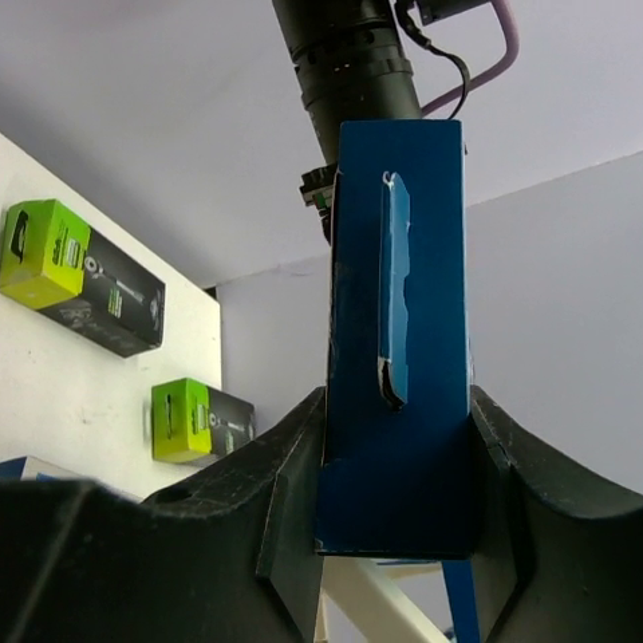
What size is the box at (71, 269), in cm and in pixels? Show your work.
Actual size: about 19.3 cm
Edge pixels: (4, 233), (162, 317)
Size in the image = sqrt((162 - 4)^2 + (317 - 233)^2) = 179 px
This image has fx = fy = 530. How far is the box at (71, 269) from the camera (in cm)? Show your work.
Distance from the camera = focal length * actual size / size in the image = 530 * 19.3 / 179 = 57.1 cm
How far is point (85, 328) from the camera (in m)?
0.588
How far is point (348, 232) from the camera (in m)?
0.131
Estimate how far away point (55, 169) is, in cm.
67.1
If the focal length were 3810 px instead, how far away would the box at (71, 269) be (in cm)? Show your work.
Distance from the camera = focal length * actual size / size in the image = 3810 * 19.3 / 179 = 410.8 cm
